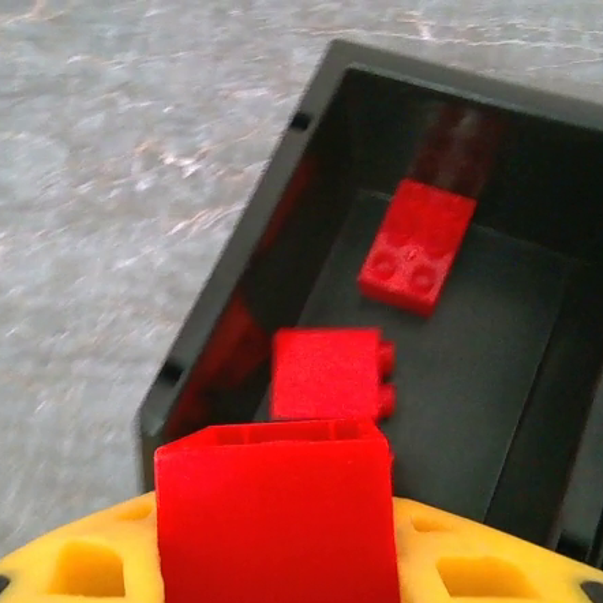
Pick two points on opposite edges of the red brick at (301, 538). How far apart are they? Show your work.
Actual size ≈ 2.8 cm
Opposite edges: (157, 545), (393, 535)
Size in pixels = √((393 - 157)² + (545 - 535)²) = 236 px
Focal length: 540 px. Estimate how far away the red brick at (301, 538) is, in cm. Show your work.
Distance from the camera = focal length · actual size / size in pixels = 540 · 2.8 / 236 = 6.4 cm
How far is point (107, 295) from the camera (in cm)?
25.5
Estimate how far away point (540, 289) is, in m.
0.218
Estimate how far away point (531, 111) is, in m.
0.161
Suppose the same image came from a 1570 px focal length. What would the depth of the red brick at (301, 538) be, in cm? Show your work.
Distance from the camera = focal length · actual size / size in pixels = 1570 · 2.8 / 236 = 18.6 cm
